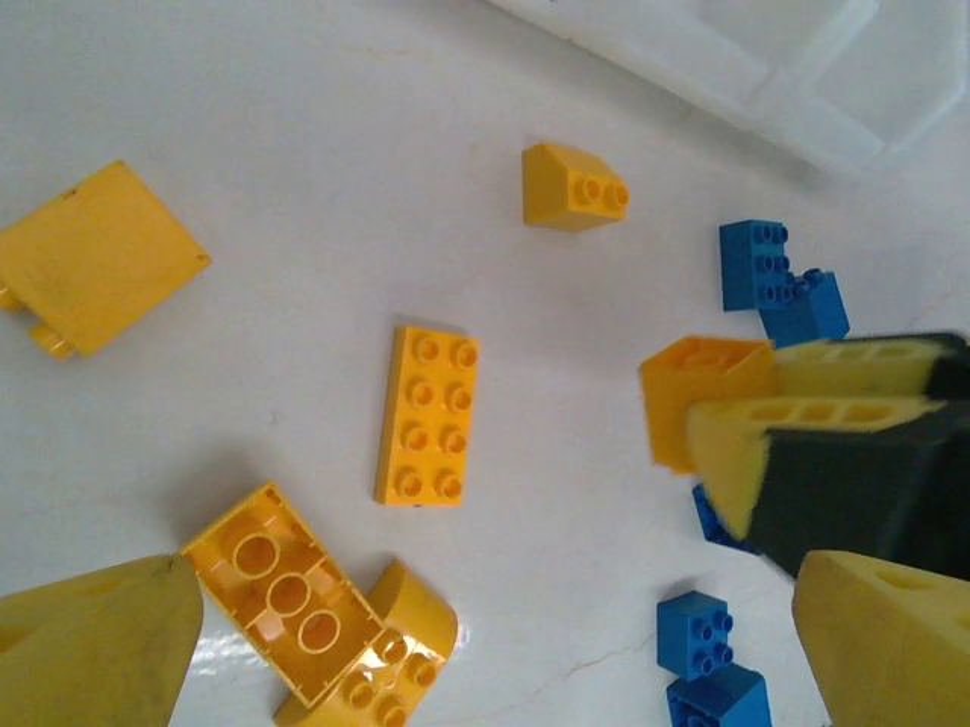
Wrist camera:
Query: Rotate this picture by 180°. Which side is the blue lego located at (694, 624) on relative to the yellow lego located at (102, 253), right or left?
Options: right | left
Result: left
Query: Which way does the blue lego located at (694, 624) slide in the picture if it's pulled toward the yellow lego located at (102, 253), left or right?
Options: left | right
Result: left
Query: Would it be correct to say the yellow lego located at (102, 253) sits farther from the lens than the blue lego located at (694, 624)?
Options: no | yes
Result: no
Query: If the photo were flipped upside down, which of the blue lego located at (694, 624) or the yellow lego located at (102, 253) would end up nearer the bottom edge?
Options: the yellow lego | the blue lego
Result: the yellow lego
